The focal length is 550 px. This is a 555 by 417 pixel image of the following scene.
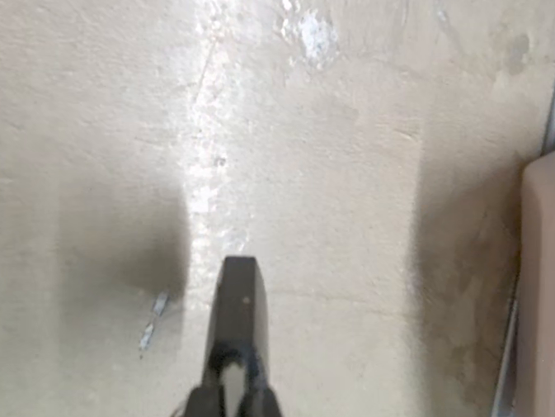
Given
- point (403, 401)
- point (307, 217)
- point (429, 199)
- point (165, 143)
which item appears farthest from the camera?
point (403, 401)

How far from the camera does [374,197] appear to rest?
6.83 inches

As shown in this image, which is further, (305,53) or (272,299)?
(272,299)

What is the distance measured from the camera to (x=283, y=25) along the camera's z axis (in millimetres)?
137

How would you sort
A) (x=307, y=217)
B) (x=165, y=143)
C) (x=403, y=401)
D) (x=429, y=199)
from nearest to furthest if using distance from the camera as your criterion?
(x=165, y=143) < (x=307, y=217) < (x=429, y=199) < (x=403, y=401)

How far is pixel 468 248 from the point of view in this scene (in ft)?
0.67

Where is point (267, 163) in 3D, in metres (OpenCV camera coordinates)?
(-0.003, -0.012, 0.150)

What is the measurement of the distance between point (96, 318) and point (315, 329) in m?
0.07

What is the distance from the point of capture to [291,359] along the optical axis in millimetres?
177

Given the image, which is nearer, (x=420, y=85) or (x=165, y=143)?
(x=165, y=143)

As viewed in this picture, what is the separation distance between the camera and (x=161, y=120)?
0.427ft

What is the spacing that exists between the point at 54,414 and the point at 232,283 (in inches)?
2.33

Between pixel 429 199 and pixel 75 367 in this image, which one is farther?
pixel 429 199

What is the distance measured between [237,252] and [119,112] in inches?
1.97

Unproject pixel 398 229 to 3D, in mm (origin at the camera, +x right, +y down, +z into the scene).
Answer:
(38, 5, 183)

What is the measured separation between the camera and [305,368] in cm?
18.2

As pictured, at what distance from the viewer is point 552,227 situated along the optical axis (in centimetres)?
17.9

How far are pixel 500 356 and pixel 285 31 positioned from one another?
158mm

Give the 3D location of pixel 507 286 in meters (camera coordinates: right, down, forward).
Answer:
(0.085, 0.025, 0.222)

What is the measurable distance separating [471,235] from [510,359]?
6.3 centimetres

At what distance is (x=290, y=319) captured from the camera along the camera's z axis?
172mm

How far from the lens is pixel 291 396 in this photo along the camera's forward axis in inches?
7.20

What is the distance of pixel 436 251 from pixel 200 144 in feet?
0.32
